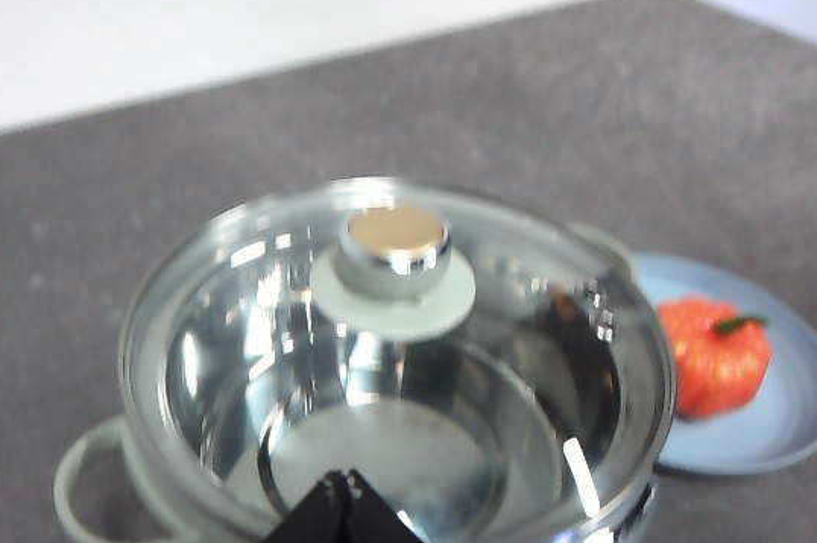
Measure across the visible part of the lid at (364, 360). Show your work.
Physical size ≈ 23.7 cm
Edge pixels: (124, 336), (672, 392)
Apparent size = √((672 - 124)² + (392 - 336)²) = 551 px
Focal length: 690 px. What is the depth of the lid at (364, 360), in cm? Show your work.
Depth = focal length · physical size / apparent size = 690 · 23.7 / 551 = 29.7 cm
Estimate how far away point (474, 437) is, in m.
0.395
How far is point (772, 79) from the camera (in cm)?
80.4
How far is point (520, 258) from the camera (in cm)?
36.5
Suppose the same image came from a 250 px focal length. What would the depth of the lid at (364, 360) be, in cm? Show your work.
Depth = focal length · physical size / apparent size = 250 · 23.7 / 551 = 10.8 cm
